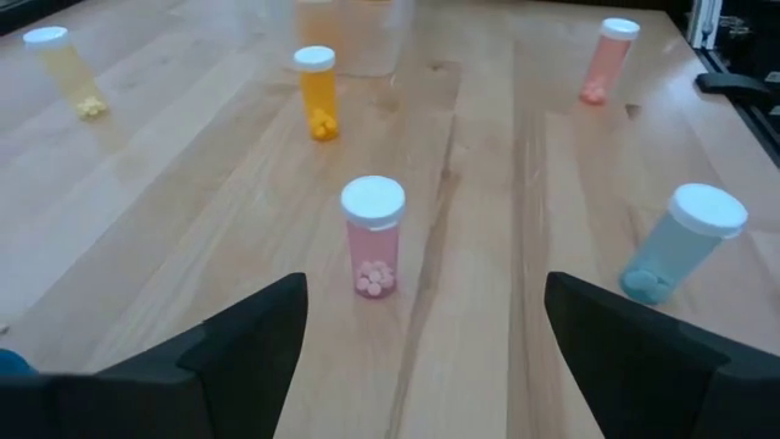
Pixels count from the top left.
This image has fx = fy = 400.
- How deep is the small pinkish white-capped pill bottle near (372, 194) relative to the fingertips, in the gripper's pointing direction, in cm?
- About 6.3 cm
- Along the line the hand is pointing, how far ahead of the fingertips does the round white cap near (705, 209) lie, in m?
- About 0.057 m
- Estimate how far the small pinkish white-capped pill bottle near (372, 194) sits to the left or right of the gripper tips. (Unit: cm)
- Left 1.9 cm
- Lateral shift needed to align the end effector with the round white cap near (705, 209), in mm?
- Right 118 mm
